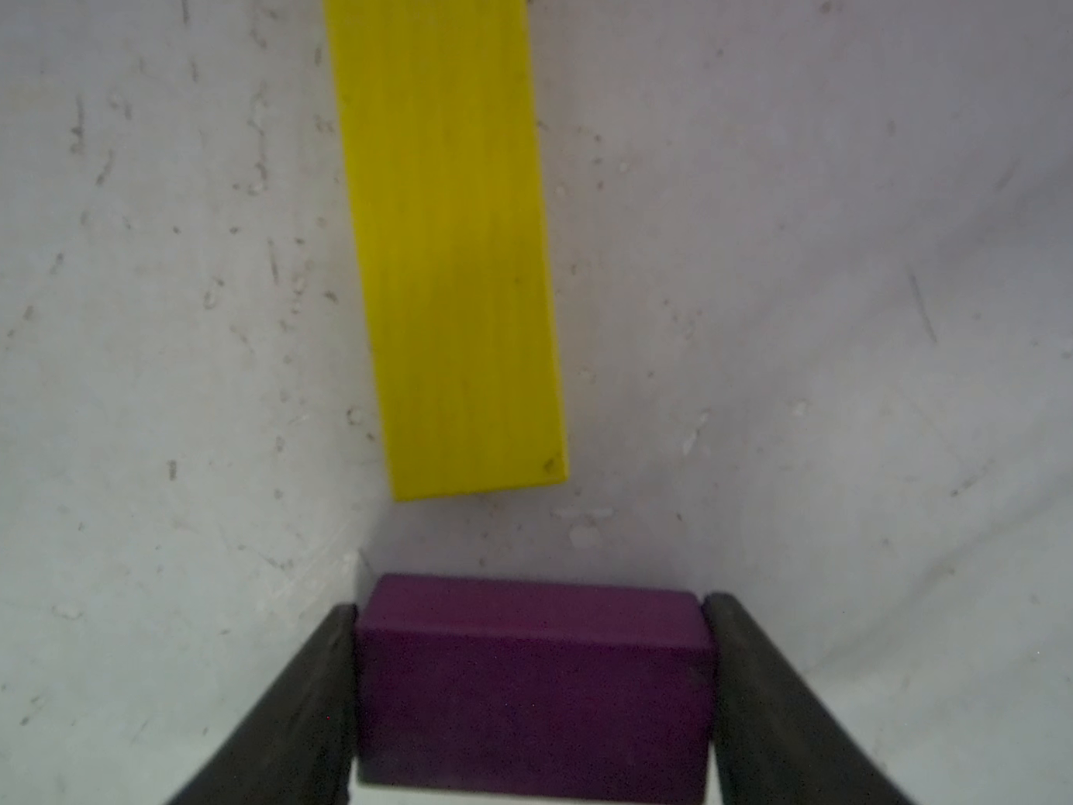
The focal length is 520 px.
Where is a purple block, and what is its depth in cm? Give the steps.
Pixel: (524, 688)
Edge pixels: (357, 679), (713, 700)
Apparent size = √((713 - 357)² + (700 - 679)²) = 357 px
True size ≈ 5.7 cm
Distance from the camera = focal length · true size / apparent size = 520 · 5.7 / 357 = 8.3 cm
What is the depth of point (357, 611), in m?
0.094
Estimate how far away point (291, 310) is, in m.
0.093
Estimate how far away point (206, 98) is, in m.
0.088
